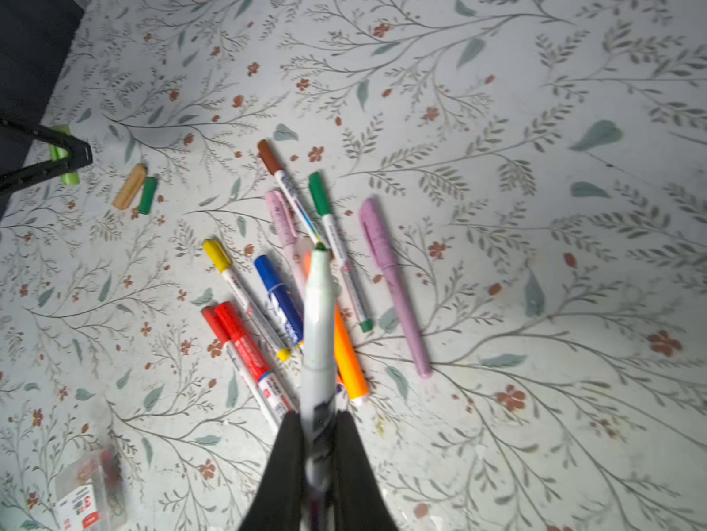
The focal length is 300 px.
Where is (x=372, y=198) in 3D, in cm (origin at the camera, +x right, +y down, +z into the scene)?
(1.5, -5.5, 26.3)

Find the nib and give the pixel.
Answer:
(321,248)

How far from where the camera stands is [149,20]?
39.7 cm

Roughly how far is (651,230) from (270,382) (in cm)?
28.3

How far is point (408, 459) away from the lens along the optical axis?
21.9 cm

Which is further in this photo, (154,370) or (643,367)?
(154,370)

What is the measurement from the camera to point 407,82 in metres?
0.277

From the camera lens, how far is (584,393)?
206 mm

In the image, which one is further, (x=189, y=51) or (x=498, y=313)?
(x=189, y=51)

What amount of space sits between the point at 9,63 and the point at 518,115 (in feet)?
2.402

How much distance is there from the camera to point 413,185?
0.844ft

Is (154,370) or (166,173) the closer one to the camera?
(154,370)

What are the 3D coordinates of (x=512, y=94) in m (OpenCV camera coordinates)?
(0.125, -0.129, 0.252)

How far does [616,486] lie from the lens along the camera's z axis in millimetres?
194

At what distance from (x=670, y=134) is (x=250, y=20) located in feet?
1.335

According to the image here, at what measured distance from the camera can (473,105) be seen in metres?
0.258

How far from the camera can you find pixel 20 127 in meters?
0.174

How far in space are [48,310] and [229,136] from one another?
0.314 meters
